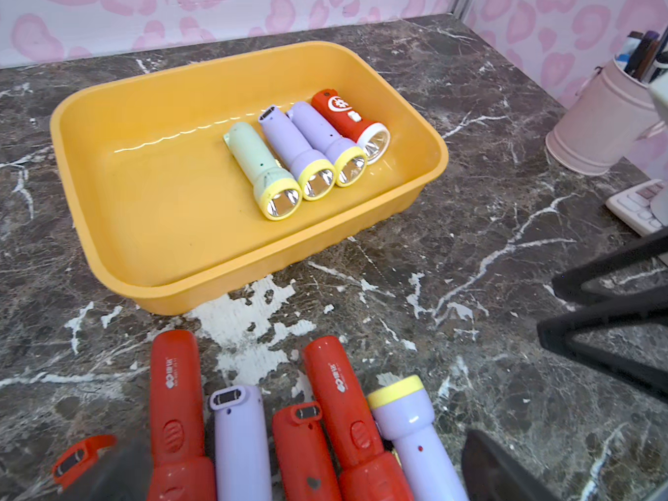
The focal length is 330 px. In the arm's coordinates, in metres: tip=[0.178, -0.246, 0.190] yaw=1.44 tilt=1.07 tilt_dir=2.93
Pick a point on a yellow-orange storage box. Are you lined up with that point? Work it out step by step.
Yellow-orange storage box: at (159, 195)
Spot straight below the gripper: (274, 475)
Error right in the picture ~ -0.136 m
Error up in the picture ~ 0.242 m
Picture right, in the arm's axes = (cos(yaw), sin(yaw)) = (cos(1.44), sin(1.44)) = (0.130, 0.991)
Picture up, in the arm's axes = (-sin(yaw), cos(yaw)) = (-0.991, 0.130)
Move = error right * picture right + error up * picture up = -0.136 * (0.130, 0.991) + 0.242 * (-0.991, 0.130) = (-0.258, -0.103) m
New position = tip + move = (0.178, -0.246) + (-0.258, -0.103) = (-0.080, -0.349) m
Length of the move = sqrt((-0.258)**2 + (-0.103)**2) = 0.278 m
Lined up (within 0.02 m)? 0.278 >= 0.02, so no
